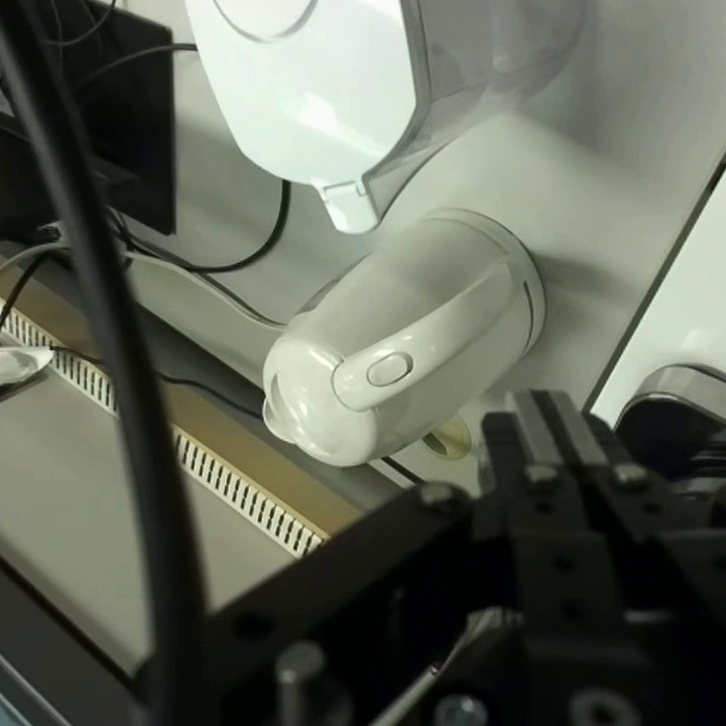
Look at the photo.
the white kettle near (419, 359) width, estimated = 14.2 centimetres
the white kettle near (419, 359) depth from viewpoint = 48.1 centimetres
